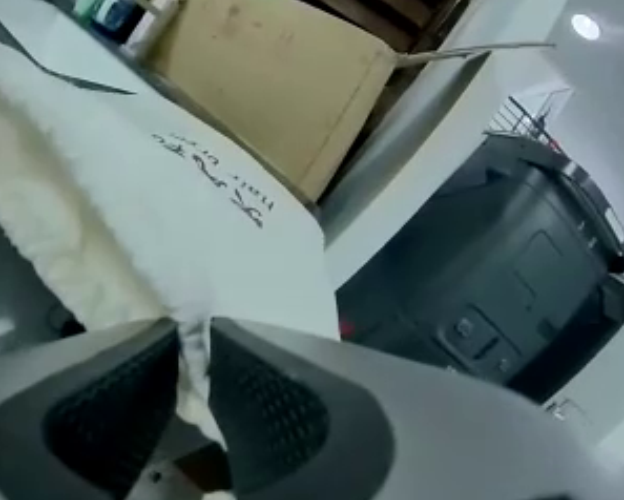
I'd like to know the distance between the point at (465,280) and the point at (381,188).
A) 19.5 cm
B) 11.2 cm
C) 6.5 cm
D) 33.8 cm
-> D)
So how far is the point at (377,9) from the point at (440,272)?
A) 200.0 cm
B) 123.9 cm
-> A)
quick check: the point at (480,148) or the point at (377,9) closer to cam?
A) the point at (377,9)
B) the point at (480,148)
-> B)
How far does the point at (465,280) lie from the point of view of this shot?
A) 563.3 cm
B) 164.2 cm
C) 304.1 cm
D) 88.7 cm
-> D)
